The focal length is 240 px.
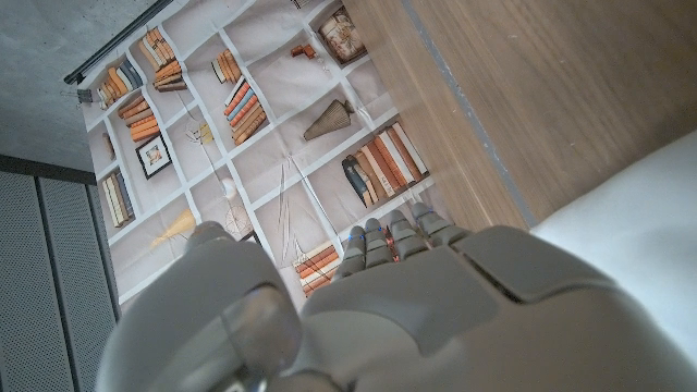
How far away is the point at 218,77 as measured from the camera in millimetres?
694

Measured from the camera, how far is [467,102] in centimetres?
27.5

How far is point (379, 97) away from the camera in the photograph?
58.6cm

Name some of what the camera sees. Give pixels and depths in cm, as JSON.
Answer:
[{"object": "bookshelf backdrop", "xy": [273, 143], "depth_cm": 63.1}]

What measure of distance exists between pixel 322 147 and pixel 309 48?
258 mm

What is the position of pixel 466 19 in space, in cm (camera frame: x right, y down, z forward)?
(11.2, -15.3, 22.0)

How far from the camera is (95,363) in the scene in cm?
109.1

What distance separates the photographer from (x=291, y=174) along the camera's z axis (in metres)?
0.607

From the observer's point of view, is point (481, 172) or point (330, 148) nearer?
point (481, 172)

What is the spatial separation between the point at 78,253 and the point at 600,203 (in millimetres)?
1787

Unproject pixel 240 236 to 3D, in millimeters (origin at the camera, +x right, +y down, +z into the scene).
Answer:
(-259, 79, 610)

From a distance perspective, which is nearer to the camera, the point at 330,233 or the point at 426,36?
the point at 426,36

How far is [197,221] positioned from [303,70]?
1.521 feet

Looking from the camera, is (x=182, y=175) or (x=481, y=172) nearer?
(x=481, y=172)

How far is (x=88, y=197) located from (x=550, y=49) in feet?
6.135

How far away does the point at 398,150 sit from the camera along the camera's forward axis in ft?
1.833

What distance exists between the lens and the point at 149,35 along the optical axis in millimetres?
778

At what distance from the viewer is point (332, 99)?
616 mm
